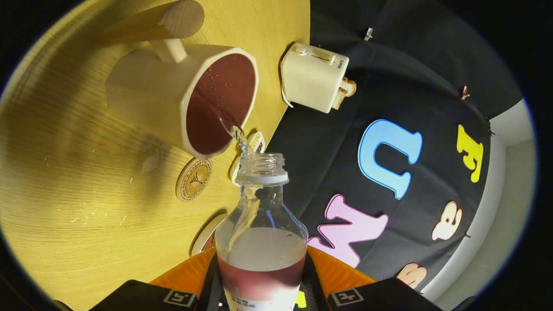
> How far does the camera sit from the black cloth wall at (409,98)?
Estimated at 0.722 m.
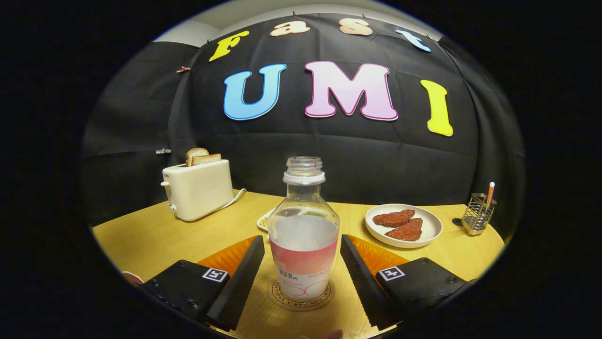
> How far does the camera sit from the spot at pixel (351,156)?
Estimated at 0.507 m.
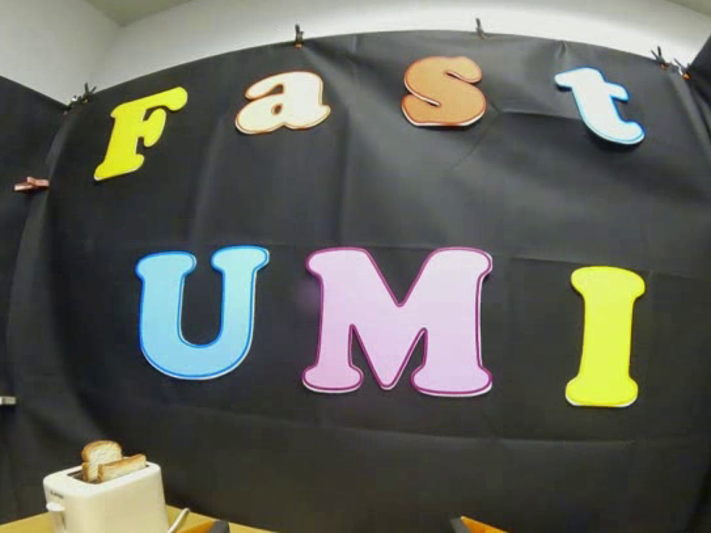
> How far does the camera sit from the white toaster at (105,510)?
Estimated at 0.457 m.
